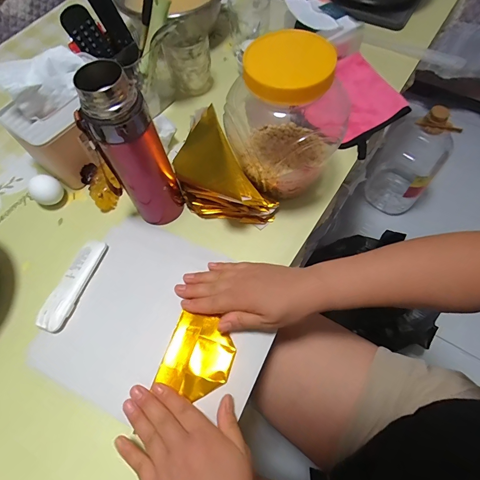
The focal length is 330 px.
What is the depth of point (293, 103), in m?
0.360
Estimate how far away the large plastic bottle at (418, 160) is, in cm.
88.9
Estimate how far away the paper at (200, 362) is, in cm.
37.7
